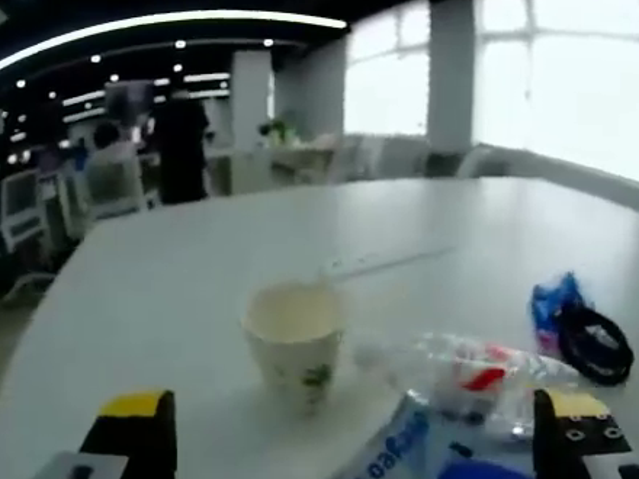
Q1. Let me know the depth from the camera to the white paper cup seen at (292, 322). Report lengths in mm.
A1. 201 mm

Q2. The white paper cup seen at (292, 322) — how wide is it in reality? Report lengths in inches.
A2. 2.2 in

